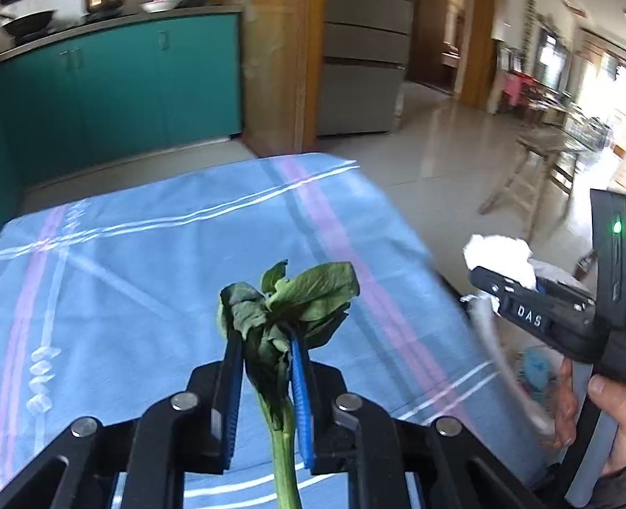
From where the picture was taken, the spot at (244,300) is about 12.9 centimetres away.
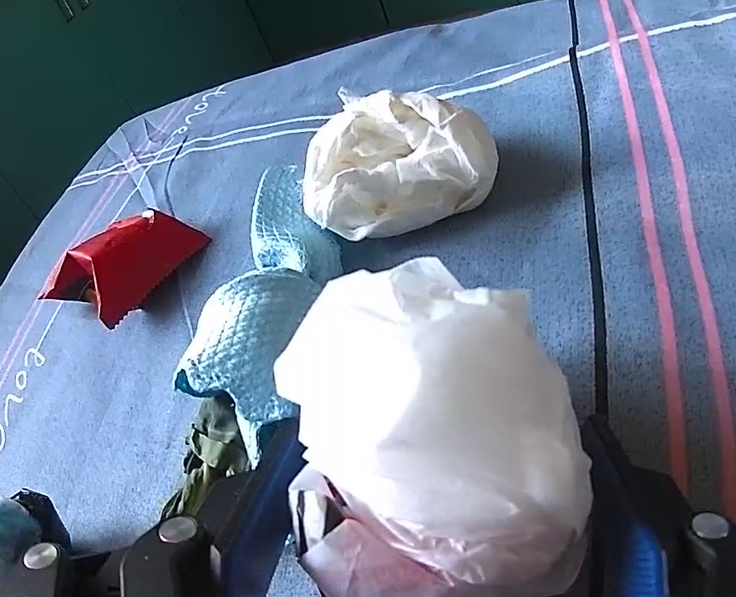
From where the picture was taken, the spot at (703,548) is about 6.0 centimetres away.
